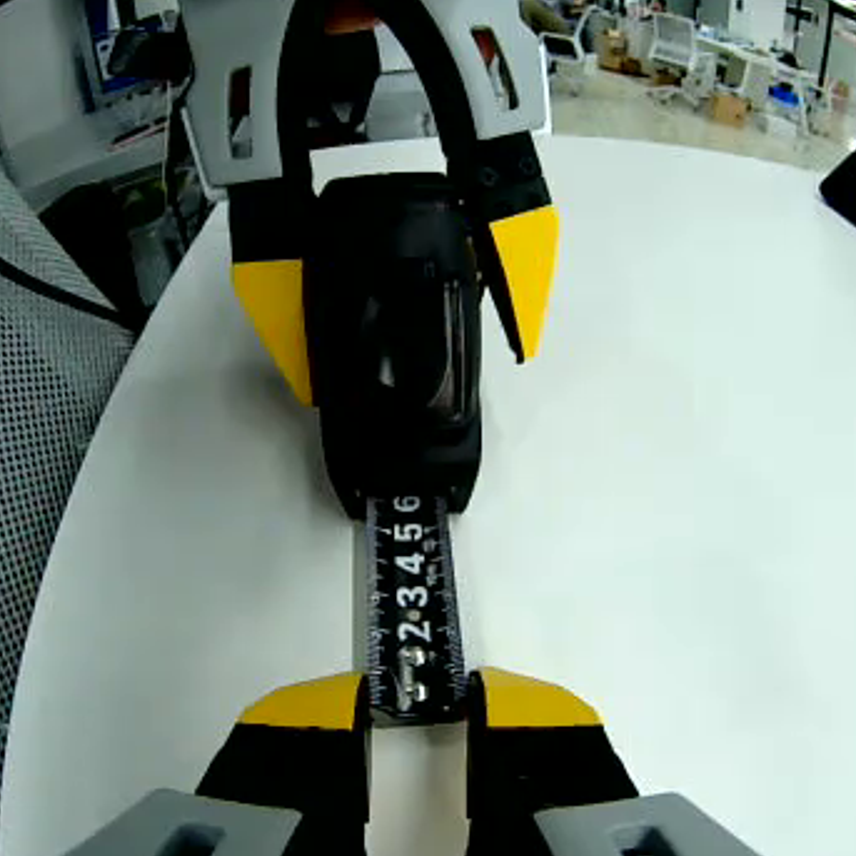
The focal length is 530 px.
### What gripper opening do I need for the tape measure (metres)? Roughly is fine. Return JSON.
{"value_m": 0.02}

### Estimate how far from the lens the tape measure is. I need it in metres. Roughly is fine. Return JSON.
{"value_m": 0.11}

